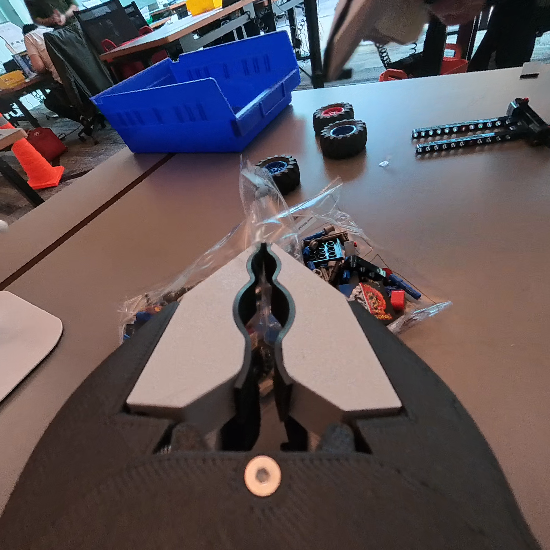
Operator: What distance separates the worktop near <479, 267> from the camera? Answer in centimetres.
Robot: Around 21.1 cm.
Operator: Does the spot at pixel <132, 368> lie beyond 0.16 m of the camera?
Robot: nope
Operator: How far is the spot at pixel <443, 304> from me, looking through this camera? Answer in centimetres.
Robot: Around 19.3 cm.
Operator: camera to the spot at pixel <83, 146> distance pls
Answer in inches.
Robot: The camera is 131.9 in from the spot at pixel <83, 146>.
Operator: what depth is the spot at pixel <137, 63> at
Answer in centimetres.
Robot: Around 223.6 cm.
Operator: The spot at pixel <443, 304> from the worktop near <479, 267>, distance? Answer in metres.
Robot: approx 0.046 m
